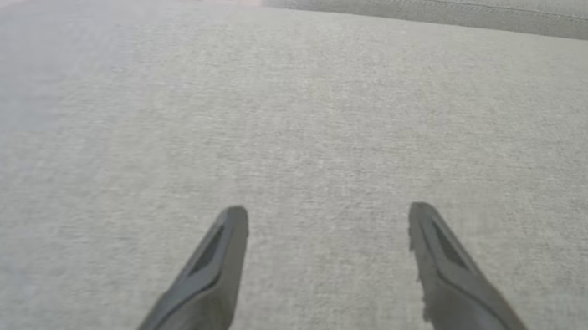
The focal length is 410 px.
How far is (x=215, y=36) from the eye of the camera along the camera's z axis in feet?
0.979

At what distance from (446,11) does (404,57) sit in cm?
27.7

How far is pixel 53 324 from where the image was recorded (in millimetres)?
140

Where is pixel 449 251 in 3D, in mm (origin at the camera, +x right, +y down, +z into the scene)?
(33, 18, 84)

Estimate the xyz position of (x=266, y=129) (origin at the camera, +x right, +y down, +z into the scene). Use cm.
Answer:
(-1.4, -1.8, 21.3)

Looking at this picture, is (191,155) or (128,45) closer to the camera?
(191,155)

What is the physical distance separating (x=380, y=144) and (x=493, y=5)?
0.408m

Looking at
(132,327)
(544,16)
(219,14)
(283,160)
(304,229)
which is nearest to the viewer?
(132,327)

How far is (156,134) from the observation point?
21.0cm

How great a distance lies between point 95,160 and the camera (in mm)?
196

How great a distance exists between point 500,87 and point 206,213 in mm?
200

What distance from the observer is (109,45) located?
285mm

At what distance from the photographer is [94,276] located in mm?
153

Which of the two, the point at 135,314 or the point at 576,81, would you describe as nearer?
the point at 135,314

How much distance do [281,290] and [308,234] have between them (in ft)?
0.088

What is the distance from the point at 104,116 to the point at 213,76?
65 mm

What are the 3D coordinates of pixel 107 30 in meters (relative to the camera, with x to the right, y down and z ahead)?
(-0.133, -0.097, 0.306)

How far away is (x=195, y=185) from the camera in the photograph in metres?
0.185

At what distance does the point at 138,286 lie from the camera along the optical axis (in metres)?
0.149

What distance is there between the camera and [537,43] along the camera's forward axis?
324 mm

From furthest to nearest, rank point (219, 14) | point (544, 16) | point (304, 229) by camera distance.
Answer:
point (544, 16), point (219, 14), point (304, 229)

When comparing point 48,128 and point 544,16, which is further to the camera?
point 544,16

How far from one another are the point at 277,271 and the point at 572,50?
31.5cm
